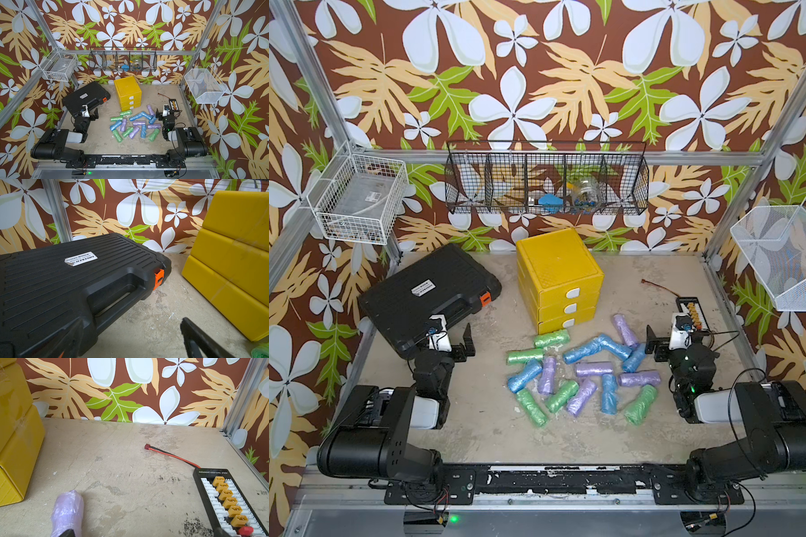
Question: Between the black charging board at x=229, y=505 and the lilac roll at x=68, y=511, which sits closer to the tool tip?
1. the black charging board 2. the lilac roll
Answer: 2. the lilac roll

